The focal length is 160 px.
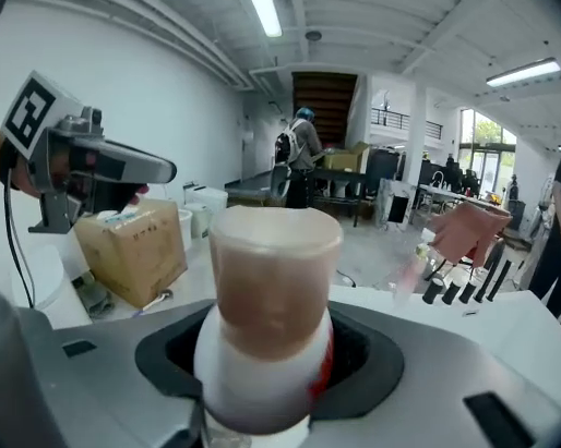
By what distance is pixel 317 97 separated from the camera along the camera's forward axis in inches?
119.33

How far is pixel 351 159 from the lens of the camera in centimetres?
259.3

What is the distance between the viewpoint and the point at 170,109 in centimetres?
161.5

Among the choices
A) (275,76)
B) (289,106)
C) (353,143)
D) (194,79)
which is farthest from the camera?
(289,106)

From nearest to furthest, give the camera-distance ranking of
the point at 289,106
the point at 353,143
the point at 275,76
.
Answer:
the point at 275,76 → the point at 353,143 → the point at 289,106

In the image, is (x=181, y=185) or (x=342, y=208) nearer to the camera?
(x=181, y=185)

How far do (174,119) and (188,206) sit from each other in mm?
1232

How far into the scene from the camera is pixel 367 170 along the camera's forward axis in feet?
9.499

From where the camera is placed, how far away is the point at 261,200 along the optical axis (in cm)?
299.4

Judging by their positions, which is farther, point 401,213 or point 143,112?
point 401,213

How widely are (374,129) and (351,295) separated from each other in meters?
9.351

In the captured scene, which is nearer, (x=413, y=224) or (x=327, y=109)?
(x=413, y=224)

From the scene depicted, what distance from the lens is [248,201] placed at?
2.987m

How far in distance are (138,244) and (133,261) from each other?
0.347ft

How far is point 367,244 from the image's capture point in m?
2.043

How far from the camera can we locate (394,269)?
61.14 inches

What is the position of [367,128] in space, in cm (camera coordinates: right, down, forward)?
(155.7, -168.5, 250.6)

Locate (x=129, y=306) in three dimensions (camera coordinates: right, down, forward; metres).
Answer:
(-1.086, 0.617, 0.854)

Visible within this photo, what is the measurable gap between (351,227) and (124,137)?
3190 mm

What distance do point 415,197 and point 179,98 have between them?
174.28 inches

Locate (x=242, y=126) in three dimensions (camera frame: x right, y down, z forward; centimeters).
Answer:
(-92.7, -245.2, 371.7)

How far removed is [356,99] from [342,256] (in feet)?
11.155

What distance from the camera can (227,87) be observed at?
2.667 m
